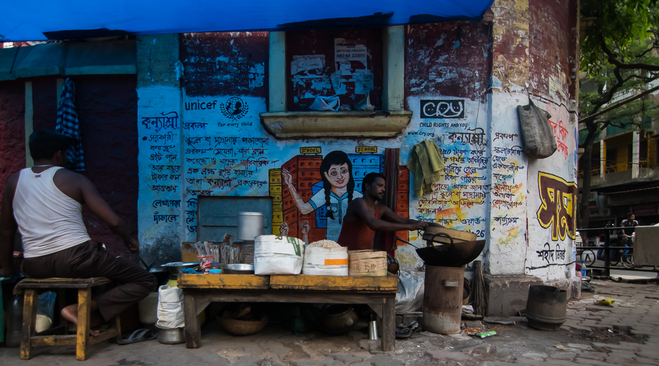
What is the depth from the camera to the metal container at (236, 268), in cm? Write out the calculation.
Edge pixels: (220, 266), (254, 266)
Actual span across the view ≈ 31.6 cm
Span in pixels = 254 - 220 = 34 px
Focal length ≈ 380 px
Depth = focal length · actual span / span in pixels = 380 · 31.6 / 34 = 353.2 cm
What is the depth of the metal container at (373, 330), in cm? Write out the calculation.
Edge pixels: (373, 320), (373, 340)
Actual span across the view ≈ 18.6 cm
Span in pixels = 340 - 320 = 20 px
Depth = focal length · actual span / span in pixels = 380 · 18.6 / 20 = 353.4 cm
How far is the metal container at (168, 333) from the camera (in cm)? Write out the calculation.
Edge pixels: (157, 334), (185, 336)
Actual span across the view ≈ 27.1 cm
Span in pixels = √((185 - 157)² + (336 - 334)²) = 28 px
Depth = focal length · actual span / span in pixels = 380 · 27.1 / 28 = 367.8 cm
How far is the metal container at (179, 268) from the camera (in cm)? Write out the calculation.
Edge pixels: (160, 266), (198, 264)
Actual span across the view ≈ 38.4 cm
Span in pixels = √((198 - 160)² + (266 - 264)²) = 38 px
Depth = focal length · actual span / span in pixels = 380 · 38.4 / 38 = 384.0 cm
